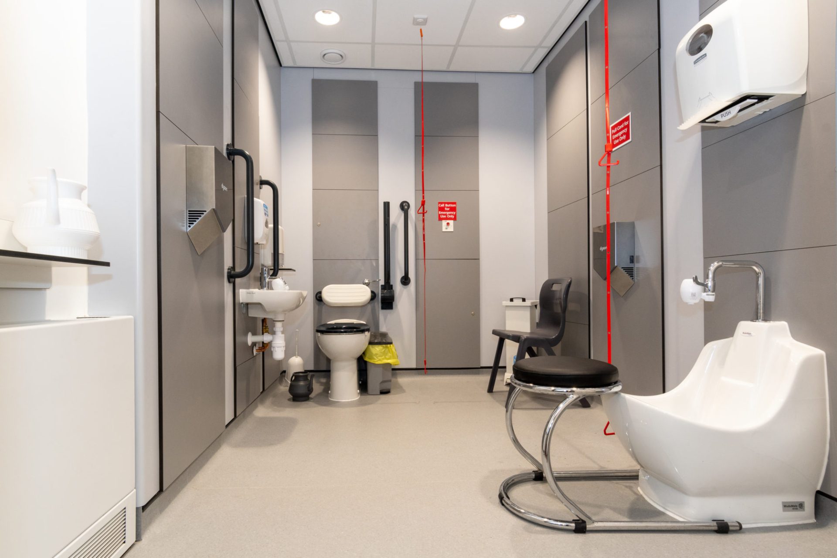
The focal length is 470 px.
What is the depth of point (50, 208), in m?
1.24
